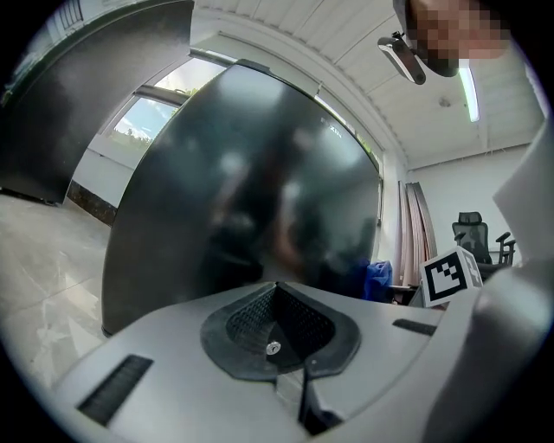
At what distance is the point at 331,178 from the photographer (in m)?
0.187

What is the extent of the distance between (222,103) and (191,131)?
2.27 inches

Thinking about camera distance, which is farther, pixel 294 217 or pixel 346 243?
pixel 346 243

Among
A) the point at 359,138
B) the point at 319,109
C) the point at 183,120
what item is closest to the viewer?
the point at 183,120

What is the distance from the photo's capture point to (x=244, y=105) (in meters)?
0.134

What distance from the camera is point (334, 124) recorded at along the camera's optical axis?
201 mm

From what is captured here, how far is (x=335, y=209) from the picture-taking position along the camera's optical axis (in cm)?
18.9

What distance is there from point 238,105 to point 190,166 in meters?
0.102

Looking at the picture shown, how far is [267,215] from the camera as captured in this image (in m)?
0.142

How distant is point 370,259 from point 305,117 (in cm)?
29.8

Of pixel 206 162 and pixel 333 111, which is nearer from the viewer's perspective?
pixel 206 162

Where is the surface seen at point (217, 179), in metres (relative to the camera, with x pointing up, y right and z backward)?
(0.040, -0.059, -0.121)

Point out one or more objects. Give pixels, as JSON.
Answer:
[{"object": "blue cloth", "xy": [376, 281]}]

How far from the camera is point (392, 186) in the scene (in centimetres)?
182.5

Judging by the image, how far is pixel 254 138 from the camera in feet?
0.453

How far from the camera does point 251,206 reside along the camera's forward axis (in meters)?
0.135

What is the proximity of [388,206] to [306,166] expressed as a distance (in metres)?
2.473

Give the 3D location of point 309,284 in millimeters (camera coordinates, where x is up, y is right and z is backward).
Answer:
(-88, 44, -165)
